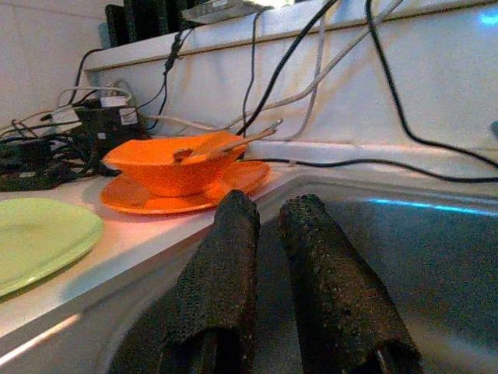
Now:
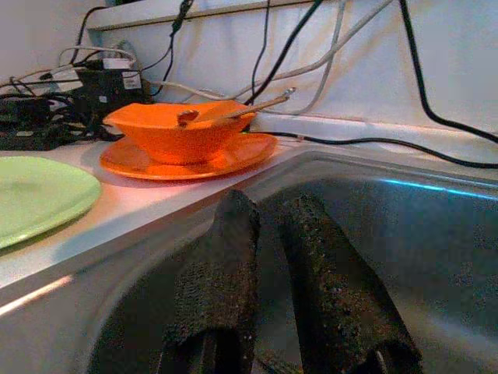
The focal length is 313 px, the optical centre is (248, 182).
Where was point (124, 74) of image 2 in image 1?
[121, 111]
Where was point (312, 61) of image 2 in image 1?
[298, 91]
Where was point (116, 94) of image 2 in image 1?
[114, 131]
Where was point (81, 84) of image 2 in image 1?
[80, 123]
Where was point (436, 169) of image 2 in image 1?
[423, 187]
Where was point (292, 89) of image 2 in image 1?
[280, 120]
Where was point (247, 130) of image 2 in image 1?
[242, 158]
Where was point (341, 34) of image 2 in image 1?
[323, 66]
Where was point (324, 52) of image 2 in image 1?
[308, 83]
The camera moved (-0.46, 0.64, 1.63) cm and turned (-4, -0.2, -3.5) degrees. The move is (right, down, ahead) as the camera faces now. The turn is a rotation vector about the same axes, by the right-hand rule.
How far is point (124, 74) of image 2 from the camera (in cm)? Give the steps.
Same point in image 1: (121, 111)
Lens distortion: small
Corrected for the turn = (121, 111) rotated by (4, 0.2, 3.5) degrees = (125, 80)
Shift in y = 80 − 74 = 6 px, too small to triangulate
Depth ≈ 62.1 cm
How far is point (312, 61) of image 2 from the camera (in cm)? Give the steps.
Same point in image 1: (298, 91)
Lens distortion: small
Corrected for the turn = (298, 91) rotated by (4, 0.2, 3.5) degrees = (307, 70)
Shift in y = 70 − 61 = 9 px, too small to triangulate
Depth ≈ 44.8 cm
